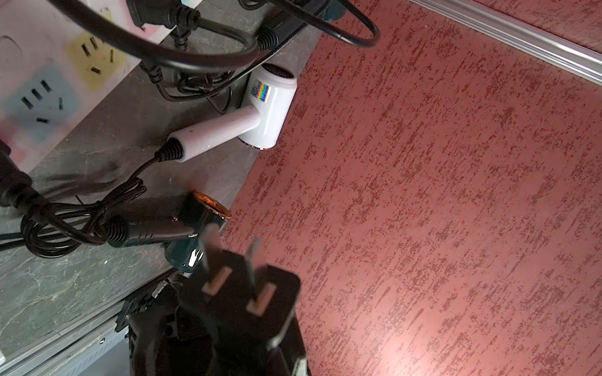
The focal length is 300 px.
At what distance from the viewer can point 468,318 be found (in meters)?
0.81

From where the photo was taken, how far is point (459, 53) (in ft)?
2.56

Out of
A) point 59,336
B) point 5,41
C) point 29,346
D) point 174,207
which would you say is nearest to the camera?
point 5,41

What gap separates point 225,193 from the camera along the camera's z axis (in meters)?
0.68

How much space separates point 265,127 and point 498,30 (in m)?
0.60

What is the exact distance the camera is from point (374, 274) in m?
0.82

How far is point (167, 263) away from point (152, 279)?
0.04 metres

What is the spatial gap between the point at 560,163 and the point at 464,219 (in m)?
0.21

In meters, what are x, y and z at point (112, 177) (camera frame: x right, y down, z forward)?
(-0.188, -0.010, 0.276)

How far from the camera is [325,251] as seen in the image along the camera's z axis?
0.83 m

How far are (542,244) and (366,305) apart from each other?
15.74 inches

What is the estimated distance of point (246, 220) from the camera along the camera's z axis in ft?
2.79

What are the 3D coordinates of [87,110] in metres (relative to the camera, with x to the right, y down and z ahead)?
(-0.137, -0.047, 0.175)

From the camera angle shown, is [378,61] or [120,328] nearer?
[120,328]

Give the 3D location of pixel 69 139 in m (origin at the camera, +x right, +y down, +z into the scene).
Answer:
(-0.177, -0.035, 0.205)

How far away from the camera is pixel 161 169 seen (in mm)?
359

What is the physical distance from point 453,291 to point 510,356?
179mm

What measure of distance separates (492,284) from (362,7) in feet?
2.25

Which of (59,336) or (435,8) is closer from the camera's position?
(59,336)

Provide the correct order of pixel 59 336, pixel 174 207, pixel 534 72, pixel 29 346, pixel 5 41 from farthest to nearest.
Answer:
pixel 534 72 → pixel 174 207 → pixel 59 336 → pixel 29 346 → pixel 5 41

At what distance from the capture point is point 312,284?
843 millimetres

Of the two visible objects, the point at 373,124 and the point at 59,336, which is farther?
the point at 373,124

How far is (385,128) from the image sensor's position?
0.80 metres
